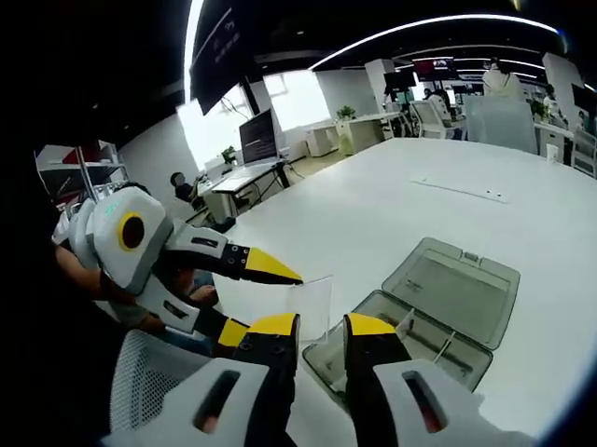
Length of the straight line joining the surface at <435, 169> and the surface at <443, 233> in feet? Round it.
1 ft
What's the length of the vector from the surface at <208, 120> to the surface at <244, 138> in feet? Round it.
12 ft
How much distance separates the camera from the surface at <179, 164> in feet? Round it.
11 ft
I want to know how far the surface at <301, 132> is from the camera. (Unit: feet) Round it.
15 ft
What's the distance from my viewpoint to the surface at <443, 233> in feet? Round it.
1 ft
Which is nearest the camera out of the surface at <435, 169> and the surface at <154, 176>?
the surface at <435, 169>
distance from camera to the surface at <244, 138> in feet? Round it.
3 ft
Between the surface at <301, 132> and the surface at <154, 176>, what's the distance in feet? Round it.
12 ft
